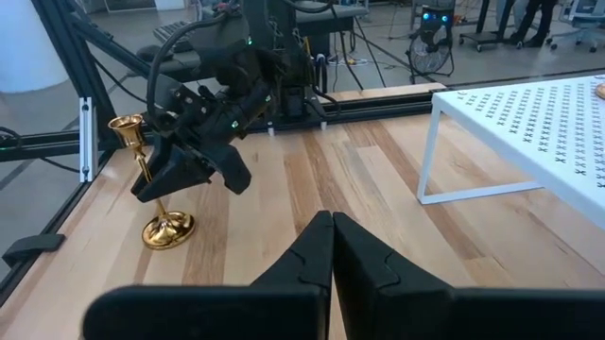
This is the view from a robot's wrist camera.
[request] depth from camera for the spot at x=125, y=203
Report lengths in cm. No need to be exact. Spell it out.
[reply] forty-five centimetres
[request] I'm wondering how far the spot at x=544, y=93 is from the spot at x=550, y=68. Report lengths in cm. No need to be exact. Spell it out.
[reply] three hundred eighty-five centimetres
[request] Camera-to-fan @ x=430, y=47 range in cm? No need to be exact. Spell it out.
[reply] three hundred thirty-eight centimetres
